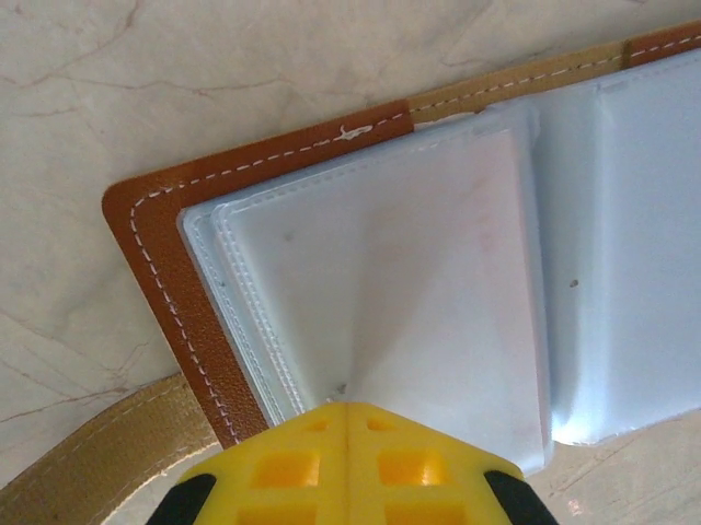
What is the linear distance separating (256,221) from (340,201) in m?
0.015

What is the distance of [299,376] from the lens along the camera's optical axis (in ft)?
0.291

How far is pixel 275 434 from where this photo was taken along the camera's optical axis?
7.5cm

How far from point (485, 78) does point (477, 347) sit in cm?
5.5

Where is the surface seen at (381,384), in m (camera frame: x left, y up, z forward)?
(-0.008, -0.026, 0.093)

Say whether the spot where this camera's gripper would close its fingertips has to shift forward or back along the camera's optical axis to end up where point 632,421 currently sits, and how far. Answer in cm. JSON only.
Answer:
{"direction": "forward", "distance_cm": 2.1}

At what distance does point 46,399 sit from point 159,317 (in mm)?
31

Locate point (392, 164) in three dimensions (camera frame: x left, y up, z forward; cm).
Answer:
(-0.9, 1.8, 7.6)

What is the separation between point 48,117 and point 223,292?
0.041 metres

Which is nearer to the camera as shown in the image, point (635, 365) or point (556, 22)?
point (556, 22)

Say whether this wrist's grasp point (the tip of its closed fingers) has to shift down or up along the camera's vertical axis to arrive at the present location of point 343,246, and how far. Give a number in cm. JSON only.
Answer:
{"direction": "up", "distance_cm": 3.8}

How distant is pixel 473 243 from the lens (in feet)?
0.278

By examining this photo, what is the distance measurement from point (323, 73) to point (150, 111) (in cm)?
3.1

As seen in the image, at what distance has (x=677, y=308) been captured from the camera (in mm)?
102

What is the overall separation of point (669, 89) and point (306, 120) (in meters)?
0.070

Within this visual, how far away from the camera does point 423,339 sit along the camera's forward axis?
9.0 centimetres

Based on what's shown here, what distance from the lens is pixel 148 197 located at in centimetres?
7.6

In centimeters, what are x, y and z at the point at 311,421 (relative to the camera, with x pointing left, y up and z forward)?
(0.6, -2.9, 8.0)

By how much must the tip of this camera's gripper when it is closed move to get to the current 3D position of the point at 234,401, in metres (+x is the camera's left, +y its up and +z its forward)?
(0.024, 0.005, 0.000)

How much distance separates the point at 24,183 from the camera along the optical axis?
7.2cm

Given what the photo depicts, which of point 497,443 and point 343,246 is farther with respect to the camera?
point 497,443

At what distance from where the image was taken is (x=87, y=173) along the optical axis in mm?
74

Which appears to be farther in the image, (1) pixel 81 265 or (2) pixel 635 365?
(2) pixel 635 365

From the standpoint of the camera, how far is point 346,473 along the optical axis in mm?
63

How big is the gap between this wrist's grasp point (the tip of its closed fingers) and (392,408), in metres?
0.011
